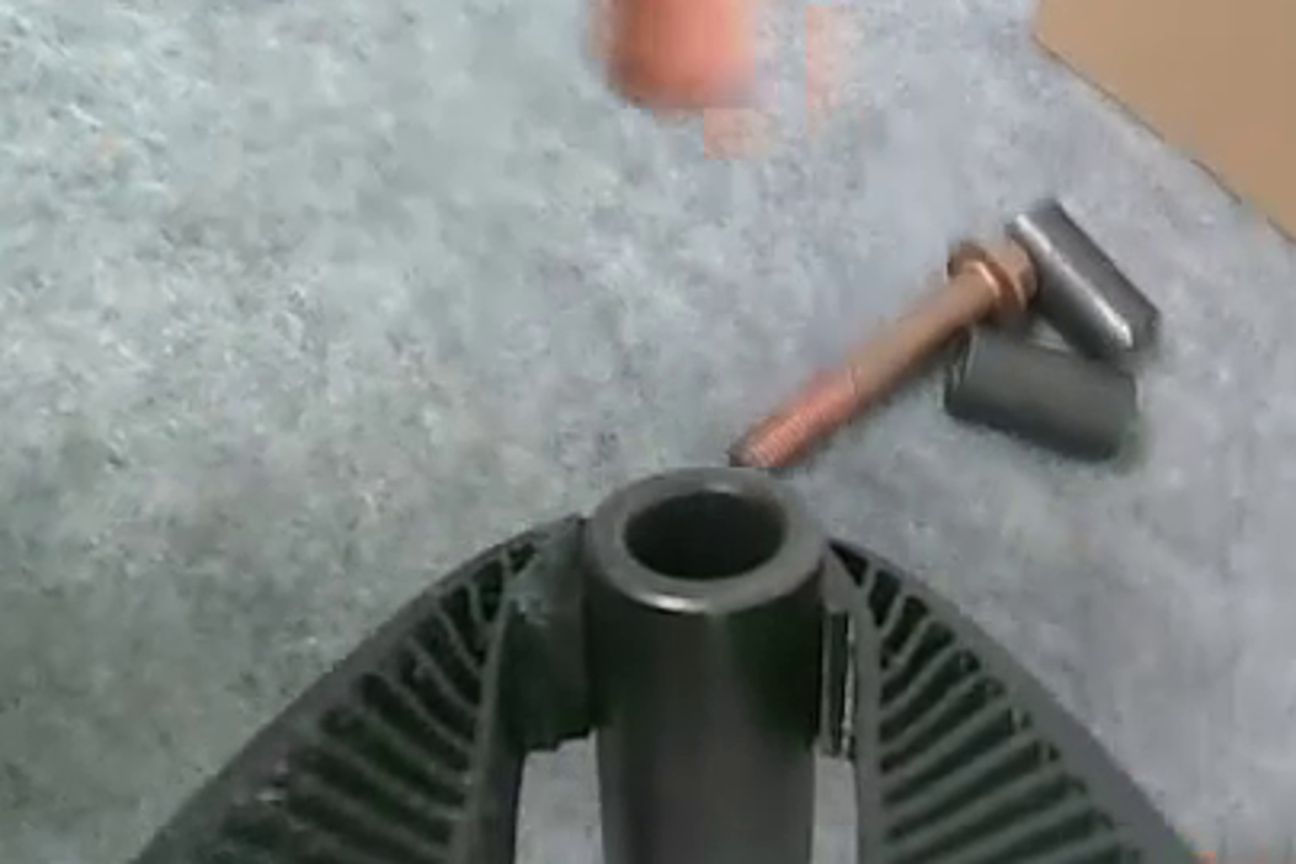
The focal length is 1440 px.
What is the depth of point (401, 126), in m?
0.299
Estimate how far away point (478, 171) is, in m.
0.297
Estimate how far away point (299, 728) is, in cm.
9.6
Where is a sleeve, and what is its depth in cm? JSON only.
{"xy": [699, 776], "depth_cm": 12.0}
